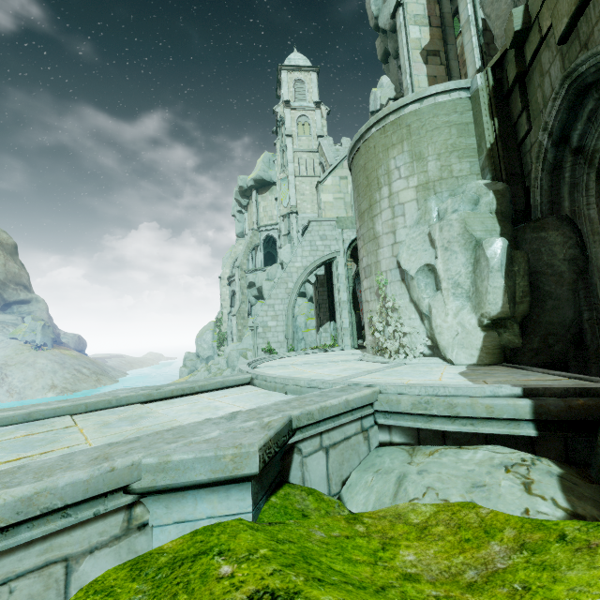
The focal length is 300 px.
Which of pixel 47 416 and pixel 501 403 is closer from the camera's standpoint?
pixel 501 403

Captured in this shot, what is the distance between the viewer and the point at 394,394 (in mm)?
4418

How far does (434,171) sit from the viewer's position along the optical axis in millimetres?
8578

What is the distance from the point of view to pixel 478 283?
7051 mm

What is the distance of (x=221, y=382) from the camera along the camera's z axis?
6.58m

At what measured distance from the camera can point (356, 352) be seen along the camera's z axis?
1473cm

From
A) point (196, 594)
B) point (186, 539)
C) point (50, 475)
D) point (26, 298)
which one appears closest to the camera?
point (196, 594)

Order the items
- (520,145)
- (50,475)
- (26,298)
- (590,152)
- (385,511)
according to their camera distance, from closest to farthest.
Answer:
1. (50,475)
2. (385,511)
3. (590,152)
4. (520,145)
5. (26,298)

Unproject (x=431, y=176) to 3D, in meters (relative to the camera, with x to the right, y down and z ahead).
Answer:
(3.77, -3.53, 8.59)

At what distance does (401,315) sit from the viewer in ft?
29.2

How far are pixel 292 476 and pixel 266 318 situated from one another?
13.2 m

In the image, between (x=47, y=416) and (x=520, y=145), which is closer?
(x=47, y=416)

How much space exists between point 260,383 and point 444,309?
16.3 ft

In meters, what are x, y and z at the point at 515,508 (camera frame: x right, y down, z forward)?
(1.95, 1.89, 2.72)

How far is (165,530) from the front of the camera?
8.05 feet

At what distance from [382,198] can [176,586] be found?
9.89 metres

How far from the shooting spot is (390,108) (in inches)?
367

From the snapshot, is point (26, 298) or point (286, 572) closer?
point (286, 572)

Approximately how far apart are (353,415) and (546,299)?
577 centimetres

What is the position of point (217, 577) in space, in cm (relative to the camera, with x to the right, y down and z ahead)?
(-36, 123, 133)

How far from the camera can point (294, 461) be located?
3.46 m

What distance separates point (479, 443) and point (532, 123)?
7690 millimetres

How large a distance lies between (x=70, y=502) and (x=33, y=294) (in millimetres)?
73616
